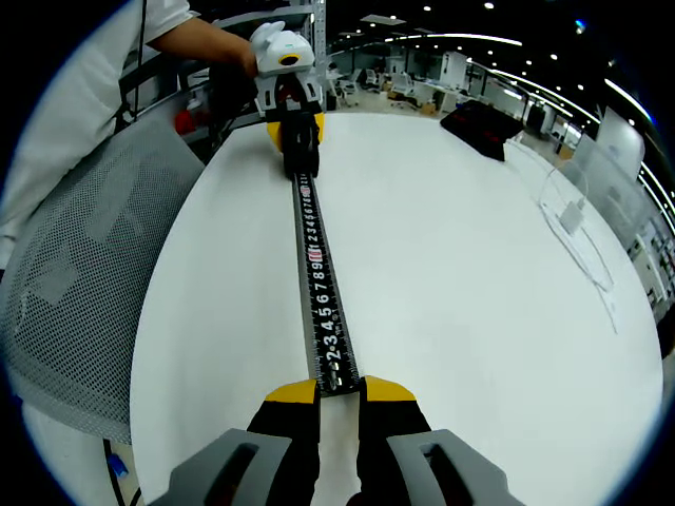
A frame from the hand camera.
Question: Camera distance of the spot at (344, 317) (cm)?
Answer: It's about 14.6 cm away.

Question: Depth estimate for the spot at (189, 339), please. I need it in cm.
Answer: Roughly 13.7 cm from the viewpoint.

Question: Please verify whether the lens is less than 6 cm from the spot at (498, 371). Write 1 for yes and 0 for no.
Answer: 0

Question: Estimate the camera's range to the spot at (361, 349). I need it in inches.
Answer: I'd say 5.5 in.

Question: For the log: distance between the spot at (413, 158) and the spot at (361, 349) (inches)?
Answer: Around 12.0 in.

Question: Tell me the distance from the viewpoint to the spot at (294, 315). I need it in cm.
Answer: Around 15.4 cm.

